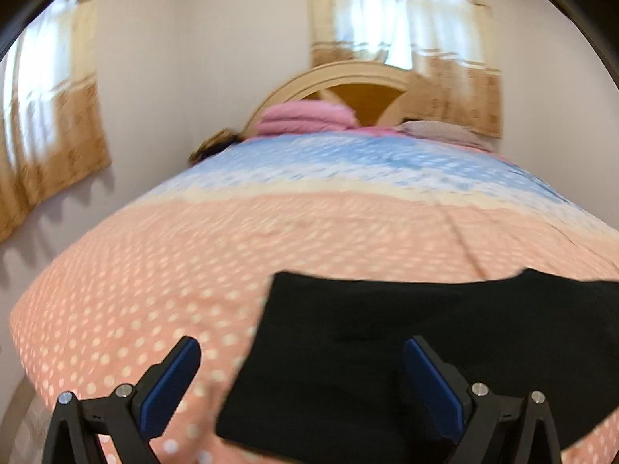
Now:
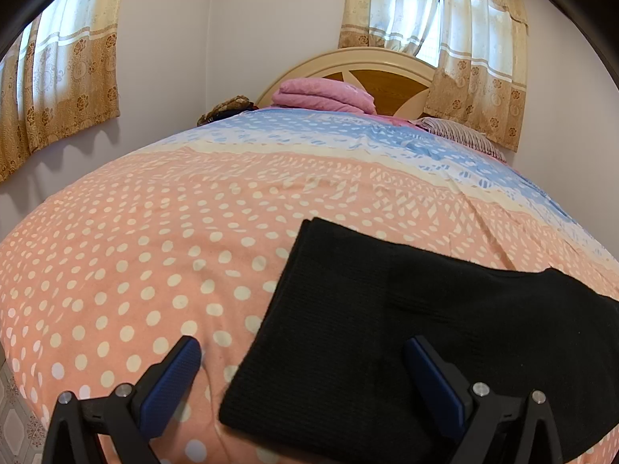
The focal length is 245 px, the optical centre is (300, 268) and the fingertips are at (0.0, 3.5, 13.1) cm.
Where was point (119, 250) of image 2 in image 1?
[132, 310]
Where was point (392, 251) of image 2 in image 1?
[351, 289]
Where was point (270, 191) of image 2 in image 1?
[252, 240]
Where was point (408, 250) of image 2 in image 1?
[366, 285]
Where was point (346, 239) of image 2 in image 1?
[310, 286]
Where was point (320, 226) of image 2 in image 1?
[285, 278]
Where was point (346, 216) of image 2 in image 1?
[320, 256]
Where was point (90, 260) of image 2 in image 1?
[108, 319]
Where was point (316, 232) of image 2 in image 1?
[280, 286]
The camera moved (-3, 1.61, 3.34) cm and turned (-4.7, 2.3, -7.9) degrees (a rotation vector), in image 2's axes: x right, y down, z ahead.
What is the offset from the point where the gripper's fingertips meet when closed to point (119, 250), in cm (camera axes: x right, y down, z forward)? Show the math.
Match in image 1: (132, 310)
Lens distortion: too large to triangulate
Estimated depth ≈ 15.6 cm
Right of the camera ≈ -14.4 cm
Down from the camera ≈ -1.5 cm
From the fingertips = (right, down, depth) - fingertips = (-14.4, -1.5, 15.6) - (0.0, 3.5, 13.1) = (-14.4, -5.0, 2.5) cm
Between the fingers? no
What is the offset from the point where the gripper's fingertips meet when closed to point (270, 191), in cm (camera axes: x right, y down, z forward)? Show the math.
Match in image 1: (252, 240)
Lens distortion: small
With the camera's turn undone = (252, 240) rotated by (4.7, -2.3, 7.9) degrees = (247, 212)
Disparity in x = 247 - 270 = -23 px
Pixels from centre = 247 - 300 = -53 px
Depth = (focal length * move right - pixels from centre * move ahead) / disparity = (245 * (-3) - (-53) * 3.34) / (-23) = (-735 - (-177.02)) / (-23) = -557.98 / (-23) = 24.3 cm
Right of the camera ≈ -3.1 cm
Down from the camera ≈ -7.9 cm
From the fingertips = (right, down, depth) - fingertips = (-3.1, -7.9, 24.3) - (0.0, 3.5, 13.1) = (-3.1, -11.4, 11.2) cm
Between the fingers? no
